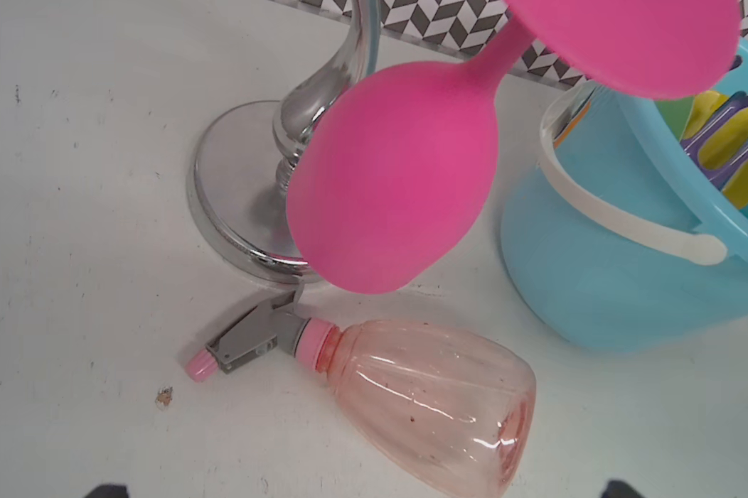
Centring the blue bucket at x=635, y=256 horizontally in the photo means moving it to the left.
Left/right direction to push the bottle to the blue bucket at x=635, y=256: right.
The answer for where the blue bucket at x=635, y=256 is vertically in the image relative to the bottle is up.
